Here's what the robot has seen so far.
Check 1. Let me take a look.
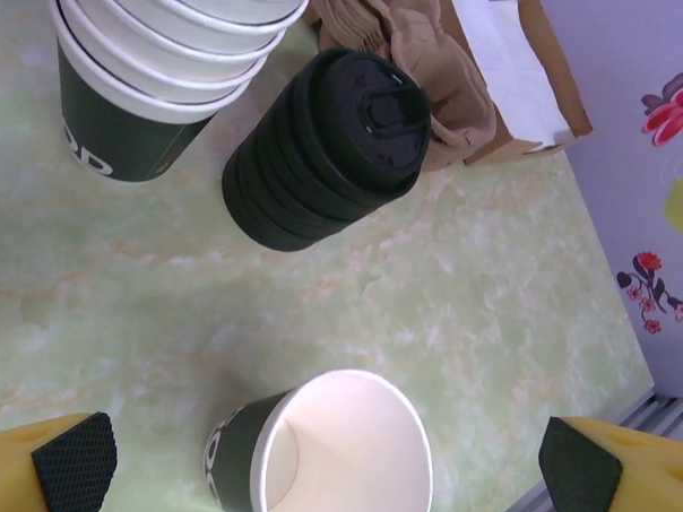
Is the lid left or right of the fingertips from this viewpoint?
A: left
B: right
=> B
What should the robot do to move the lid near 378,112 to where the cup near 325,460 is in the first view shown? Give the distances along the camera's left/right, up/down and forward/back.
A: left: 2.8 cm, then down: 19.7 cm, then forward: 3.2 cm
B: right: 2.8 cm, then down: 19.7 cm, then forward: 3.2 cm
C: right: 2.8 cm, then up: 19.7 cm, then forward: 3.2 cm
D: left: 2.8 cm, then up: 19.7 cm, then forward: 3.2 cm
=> A
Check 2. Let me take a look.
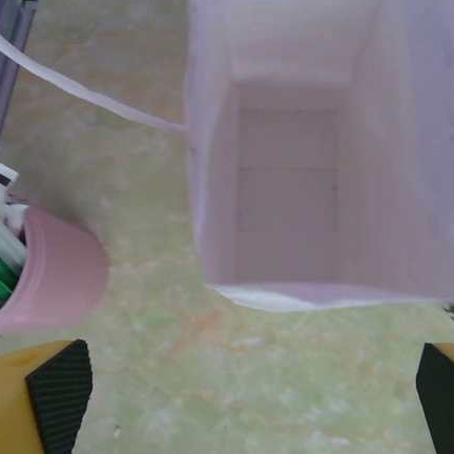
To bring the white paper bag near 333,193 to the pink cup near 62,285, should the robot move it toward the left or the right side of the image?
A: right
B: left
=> B
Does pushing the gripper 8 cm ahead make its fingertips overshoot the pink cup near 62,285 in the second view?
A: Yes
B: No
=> B
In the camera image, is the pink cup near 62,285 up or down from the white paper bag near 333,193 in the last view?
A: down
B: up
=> A
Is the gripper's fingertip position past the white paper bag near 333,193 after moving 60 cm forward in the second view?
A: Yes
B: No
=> A
